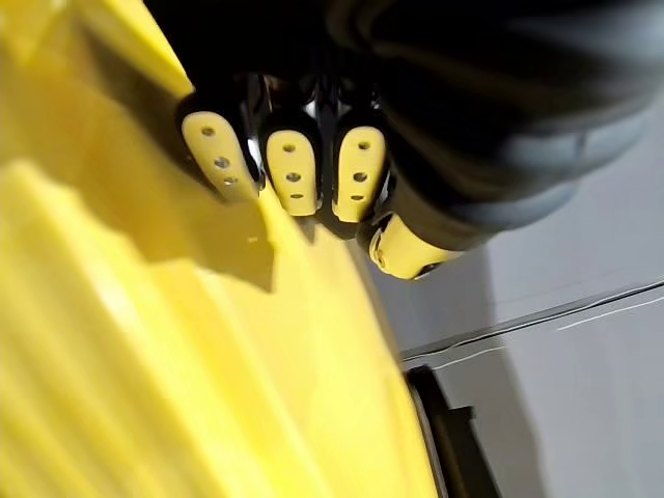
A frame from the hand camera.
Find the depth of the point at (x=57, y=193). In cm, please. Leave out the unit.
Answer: 7.2
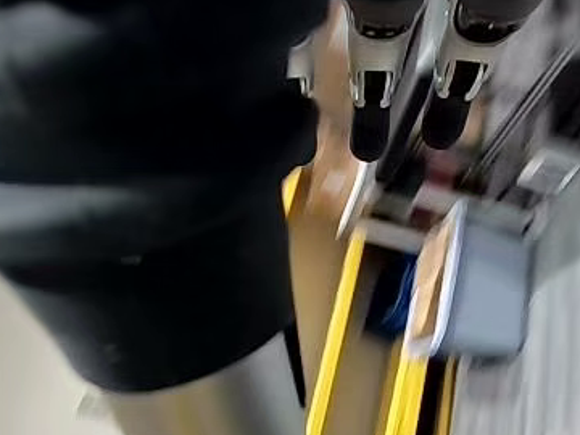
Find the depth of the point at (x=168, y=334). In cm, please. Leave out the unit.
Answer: 7.3
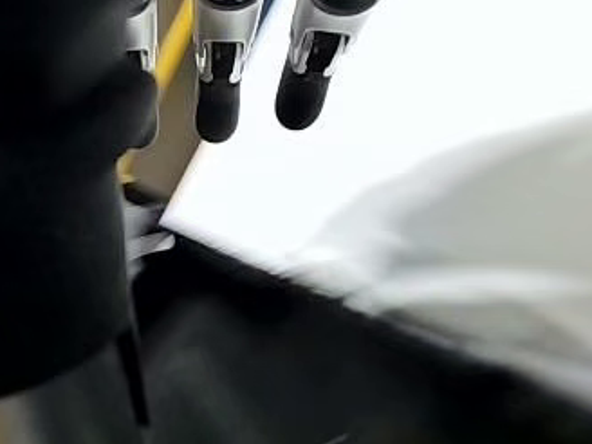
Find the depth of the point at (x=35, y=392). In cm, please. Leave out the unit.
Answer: 6.7
